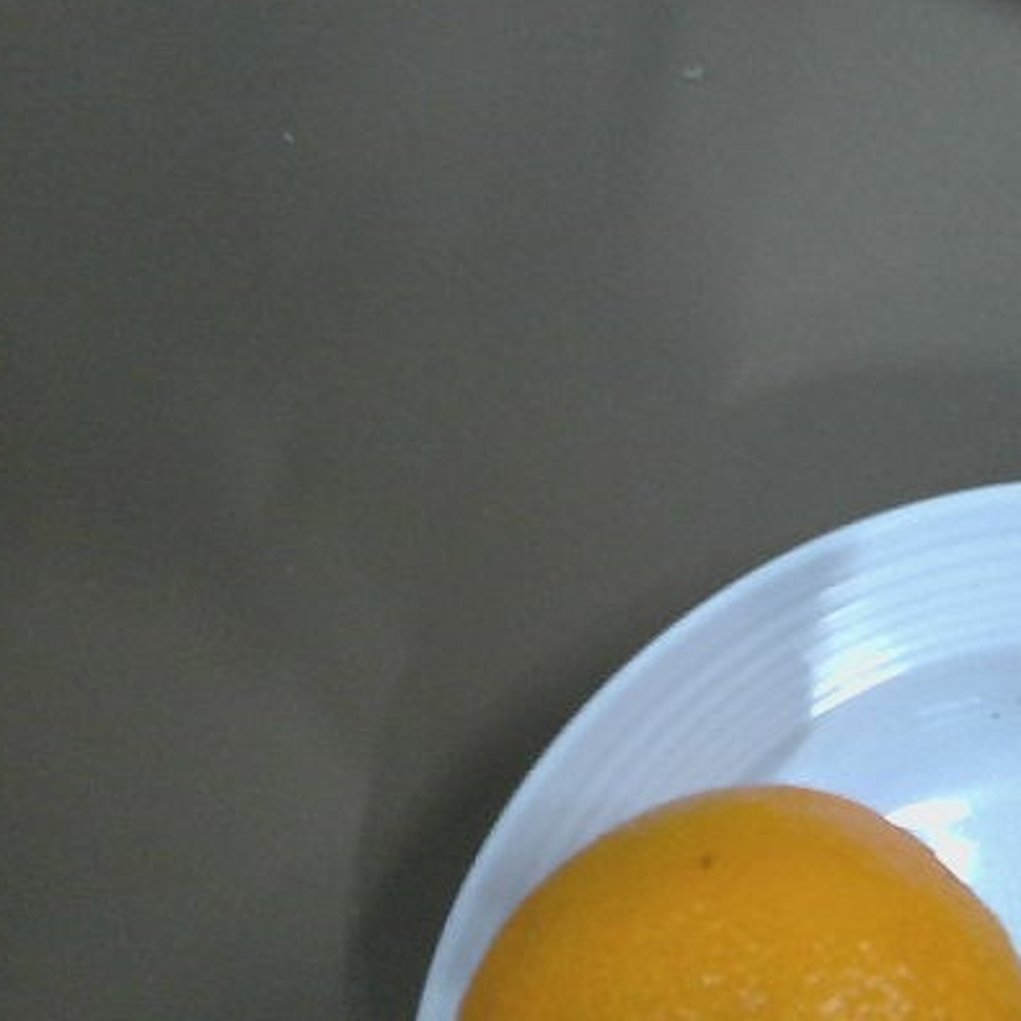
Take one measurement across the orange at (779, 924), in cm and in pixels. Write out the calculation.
Physical size ≈ 6.2 cm
Opposite edges: (507, 924), (999, 924)
Apparent size = 999 - 507 = 492 px
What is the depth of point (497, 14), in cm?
20.2
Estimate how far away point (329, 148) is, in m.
0.201
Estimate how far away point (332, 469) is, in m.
0.204
